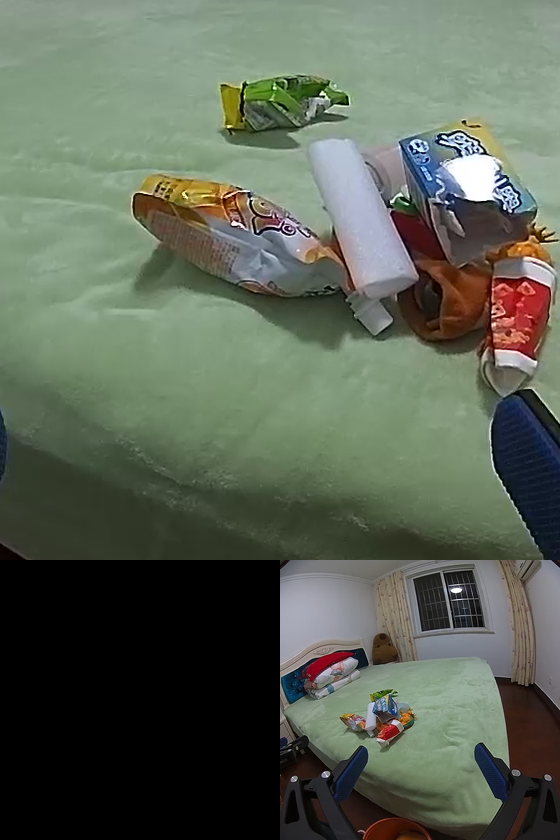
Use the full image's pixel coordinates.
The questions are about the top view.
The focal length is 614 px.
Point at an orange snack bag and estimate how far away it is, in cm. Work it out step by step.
Position in the image: (239, 240)
Opposite edges: (140, 188), (347, 291)
Apparent size = √((347 - 140)² + (291 - 188)²) = 231 px
Physical size ≈ 13.4 cm
Depth = focal length × physical size / apparent size = 614 × 13.4 / 231 = 35.6 cm
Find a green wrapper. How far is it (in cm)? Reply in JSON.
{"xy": [283, 102], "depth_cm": 53.6}
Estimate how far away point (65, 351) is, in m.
0.332
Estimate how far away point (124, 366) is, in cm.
32.1
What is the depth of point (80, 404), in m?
0.314
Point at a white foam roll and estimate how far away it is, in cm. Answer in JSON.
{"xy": [358, 218], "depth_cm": 34.7}
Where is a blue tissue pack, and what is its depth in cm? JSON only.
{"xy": [467, 186], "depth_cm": 31.2}
